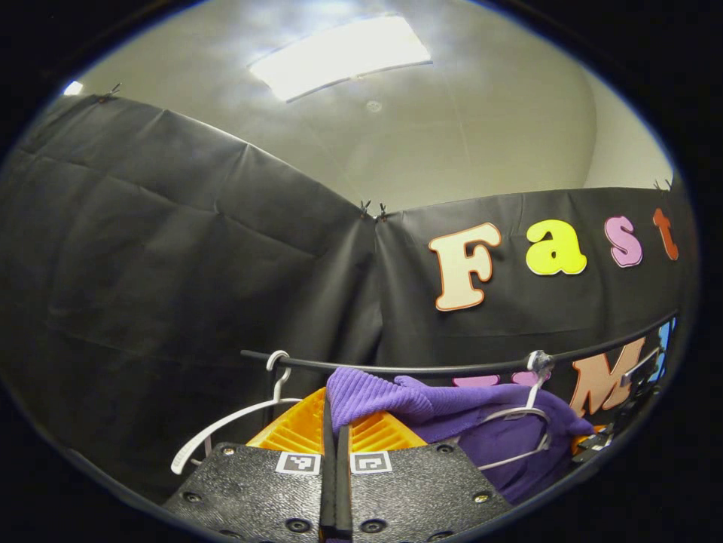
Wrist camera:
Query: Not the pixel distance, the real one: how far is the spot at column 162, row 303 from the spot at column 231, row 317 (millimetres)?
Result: 159 mm
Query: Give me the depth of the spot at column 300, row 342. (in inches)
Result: 23.1 in
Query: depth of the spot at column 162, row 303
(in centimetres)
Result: 34.0 cm
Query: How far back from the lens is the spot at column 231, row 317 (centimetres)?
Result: 45.7 cm
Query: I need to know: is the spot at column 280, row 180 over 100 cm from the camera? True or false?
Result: False
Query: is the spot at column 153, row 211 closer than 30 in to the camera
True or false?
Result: True
